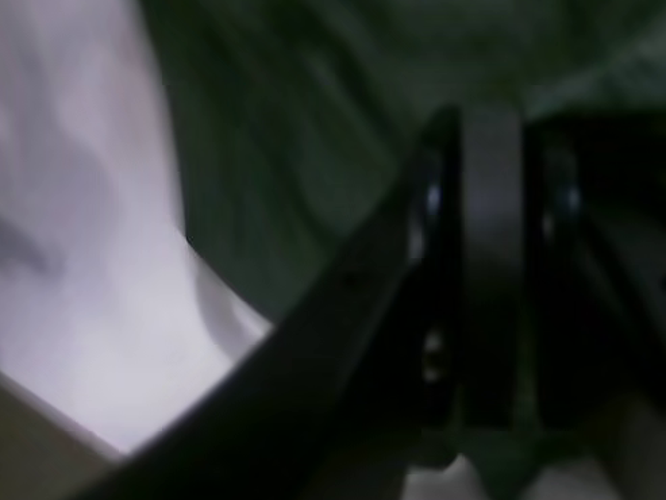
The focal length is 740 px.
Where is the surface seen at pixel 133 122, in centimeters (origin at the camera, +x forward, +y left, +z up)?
(26.5, 6.3, 4.2)

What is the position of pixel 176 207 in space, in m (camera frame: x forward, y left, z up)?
(0.257, 0.048, 0.014)

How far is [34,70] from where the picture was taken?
0.926 feet

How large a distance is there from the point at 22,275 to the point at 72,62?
0.09 metres

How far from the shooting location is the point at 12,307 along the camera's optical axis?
0.32 metres

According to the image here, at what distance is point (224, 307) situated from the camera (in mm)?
264

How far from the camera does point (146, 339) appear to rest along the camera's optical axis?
0.944 feet

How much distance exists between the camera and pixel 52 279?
30.4cm

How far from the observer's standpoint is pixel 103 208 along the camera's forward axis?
28.2 centimetres

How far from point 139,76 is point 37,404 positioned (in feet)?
0.47

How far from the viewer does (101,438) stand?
1.026 feet

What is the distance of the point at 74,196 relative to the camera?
0.944 ft

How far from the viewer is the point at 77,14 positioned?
10.46 inches

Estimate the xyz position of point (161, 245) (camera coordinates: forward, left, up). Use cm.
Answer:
(27.2, 5.5, 0.2)
